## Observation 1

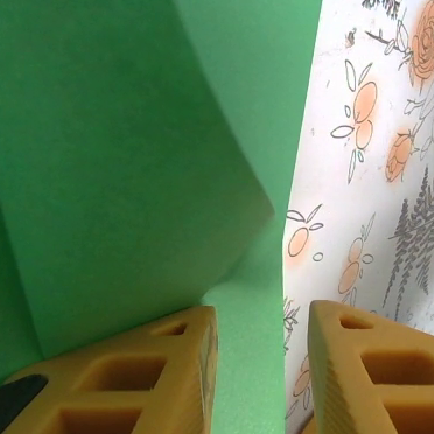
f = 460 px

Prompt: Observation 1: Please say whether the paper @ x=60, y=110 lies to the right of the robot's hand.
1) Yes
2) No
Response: 2

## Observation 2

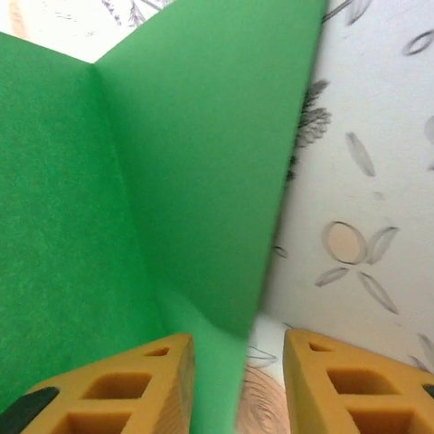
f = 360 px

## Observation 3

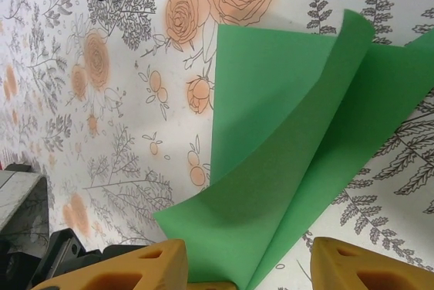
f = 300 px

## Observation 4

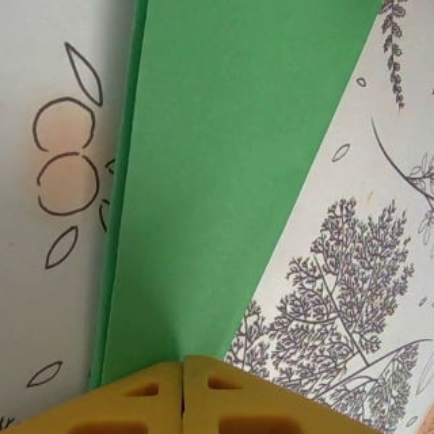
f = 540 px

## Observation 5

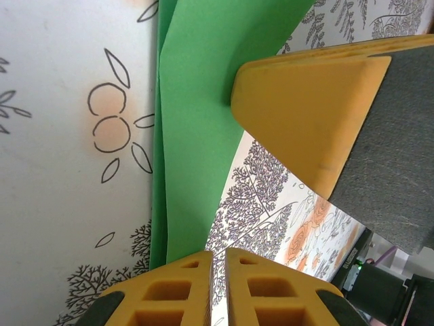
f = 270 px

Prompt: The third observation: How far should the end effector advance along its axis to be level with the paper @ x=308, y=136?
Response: 1.2 cm

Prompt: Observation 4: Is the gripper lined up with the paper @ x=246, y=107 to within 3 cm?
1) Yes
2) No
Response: 2

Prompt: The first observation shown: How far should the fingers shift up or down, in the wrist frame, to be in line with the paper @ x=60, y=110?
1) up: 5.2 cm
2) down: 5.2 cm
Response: 1

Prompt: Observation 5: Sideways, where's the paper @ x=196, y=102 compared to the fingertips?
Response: Left: 0.7 cm

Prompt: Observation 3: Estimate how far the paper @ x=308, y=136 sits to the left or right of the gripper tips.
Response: Right: 1.7 cm

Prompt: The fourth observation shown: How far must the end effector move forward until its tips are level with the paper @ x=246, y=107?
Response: 1.6 cm

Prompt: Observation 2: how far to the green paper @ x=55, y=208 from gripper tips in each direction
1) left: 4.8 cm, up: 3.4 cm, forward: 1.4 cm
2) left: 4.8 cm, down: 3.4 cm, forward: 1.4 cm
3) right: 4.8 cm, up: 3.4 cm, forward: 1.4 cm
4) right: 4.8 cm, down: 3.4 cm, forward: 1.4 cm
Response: 1

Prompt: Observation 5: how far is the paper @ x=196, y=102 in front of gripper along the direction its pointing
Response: 0.8 cm

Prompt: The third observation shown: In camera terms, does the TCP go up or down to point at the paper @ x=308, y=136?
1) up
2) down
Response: 1

